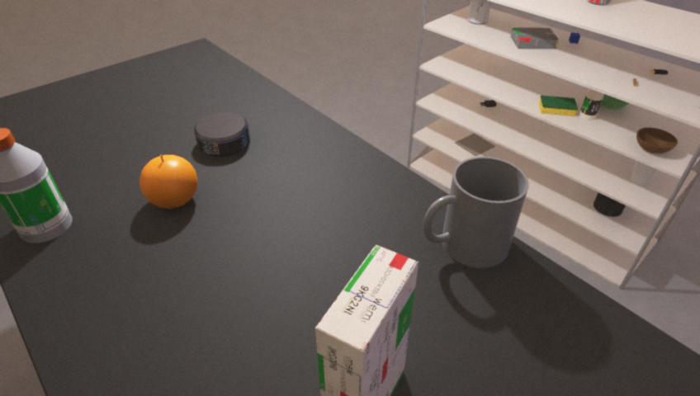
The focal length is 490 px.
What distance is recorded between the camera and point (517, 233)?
1701 millimetres

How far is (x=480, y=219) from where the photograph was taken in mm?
555

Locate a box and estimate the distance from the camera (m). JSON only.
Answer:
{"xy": [368, 328], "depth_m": 0.342}

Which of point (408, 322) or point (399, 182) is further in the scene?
point (399, 182)

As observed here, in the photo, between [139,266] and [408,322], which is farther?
[139,266]

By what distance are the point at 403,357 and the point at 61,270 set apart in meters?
0.43

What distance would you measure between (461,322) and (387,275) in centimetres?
20.6

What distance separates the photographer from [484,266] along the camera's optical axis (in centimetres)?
60.2

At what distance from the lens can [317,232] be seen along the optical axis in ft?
2.14

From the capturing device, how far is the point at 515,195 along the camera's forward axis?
59.6 centimetres

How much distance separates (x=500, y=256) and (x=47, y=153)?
71.1cm

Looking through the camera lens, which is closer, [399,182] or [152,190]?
[152,190]

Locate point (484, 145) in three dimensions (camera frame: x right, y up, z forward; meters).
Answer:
(0.505, 0.196, 1.837)

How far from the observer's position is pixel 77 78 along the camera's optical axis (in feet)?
3.21

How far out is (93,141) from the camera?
813 millimetres

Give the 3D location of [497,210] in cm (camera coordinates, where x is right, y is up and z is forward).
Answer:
(16.3, -1.4, 54.2)

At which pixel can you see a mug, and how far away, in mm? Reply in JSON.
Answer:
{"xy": [480, 219], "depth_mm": 555}

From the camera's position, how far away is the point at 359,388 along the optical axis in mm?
363

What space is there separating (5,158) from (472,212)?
0.54m
